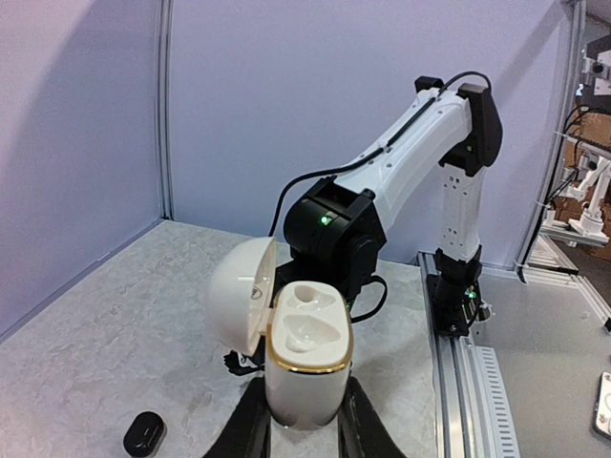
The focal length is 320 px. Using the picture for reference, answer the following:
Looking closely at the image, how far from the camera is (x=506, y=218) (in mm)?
714

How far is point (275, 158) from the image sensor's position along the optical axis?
0.803m

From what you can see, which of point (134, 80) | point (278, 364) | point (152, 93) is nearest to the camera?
point (278, 364)

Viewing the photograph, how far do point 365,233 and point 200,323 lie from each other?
0.377 metres

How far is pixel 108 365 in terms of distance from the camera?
404mm

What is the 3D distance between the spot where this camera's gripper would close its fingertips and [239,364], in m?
0.294

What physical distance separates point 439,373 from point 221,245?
22.03 inches

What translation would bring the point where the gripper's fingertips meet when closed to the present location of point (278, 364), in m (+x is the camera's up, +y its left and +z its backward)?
(0.020, 0.006, 0.021)

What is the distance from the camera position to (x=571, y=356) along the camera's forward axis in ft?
1.493

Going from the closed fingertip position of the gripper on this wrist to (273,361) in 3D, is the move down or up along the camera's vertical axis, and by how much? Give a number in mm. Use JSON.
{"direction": "up", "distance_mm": 20}

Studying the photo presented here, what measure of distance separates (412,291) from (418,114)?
0.442m

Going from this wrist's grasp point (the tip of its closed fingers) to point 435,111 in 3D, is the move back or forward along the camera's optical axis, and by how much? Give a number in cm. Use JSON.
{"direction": "forward", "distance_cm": 21.6}

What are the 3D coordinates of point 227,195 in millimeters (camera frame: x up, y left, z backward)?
(81, 206, -876)

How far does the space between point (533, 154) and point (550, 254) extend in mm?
442

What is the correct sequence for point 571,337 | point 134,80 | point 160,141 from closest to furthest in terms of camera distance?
point 571,337
point 134,80
point 160,141

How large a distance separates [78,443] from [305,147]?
73.8 centimetres

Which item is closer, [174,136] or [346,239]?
[346,239]

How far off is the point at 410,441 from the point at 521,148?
2.197 feet

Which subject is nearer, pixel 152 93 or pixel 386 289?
pixel 386 289

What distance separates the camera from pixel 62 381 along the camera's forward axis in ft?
1.160

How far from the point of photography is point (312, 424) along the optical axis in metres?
0.080

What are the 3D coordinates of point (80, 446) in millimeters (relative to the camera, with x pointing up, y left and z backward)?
(-277, 278, -275)

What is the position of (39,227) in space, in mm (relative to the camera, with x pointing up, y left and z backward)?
(-6, 515, -493)

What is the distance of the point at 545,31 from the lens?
516mm

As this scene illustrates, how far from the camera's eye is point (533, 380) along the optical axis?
41.8 cm

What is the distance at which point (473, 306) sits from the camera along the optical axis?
57.0cm

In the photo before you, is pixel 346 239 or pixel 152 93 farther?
pixel 152 93
